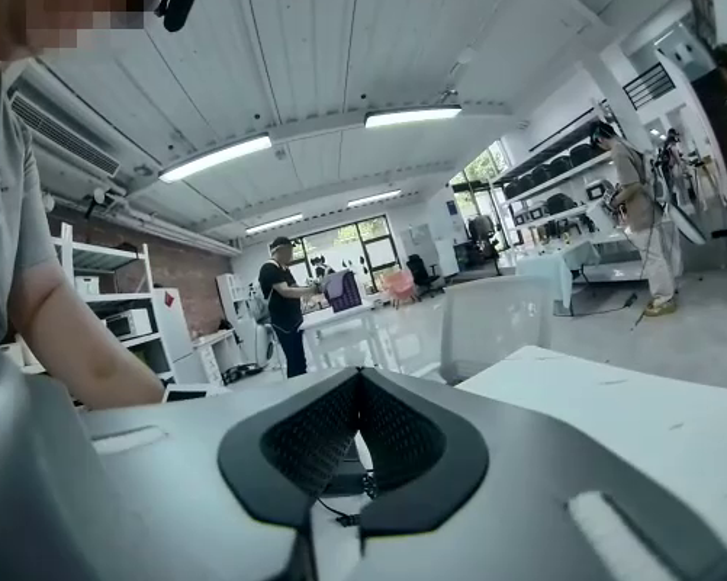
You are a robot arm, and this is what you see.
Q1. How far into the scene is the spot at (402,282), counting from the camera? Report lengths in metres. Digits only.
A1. 5.05

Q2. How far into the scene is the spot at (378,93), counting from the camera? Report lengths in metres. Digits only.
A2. 1.86

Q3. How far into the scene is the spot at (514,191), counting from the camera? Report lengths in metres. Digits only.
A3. 2.73

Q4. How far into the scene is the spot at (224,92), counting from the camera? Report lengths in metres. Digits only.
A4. 1.26

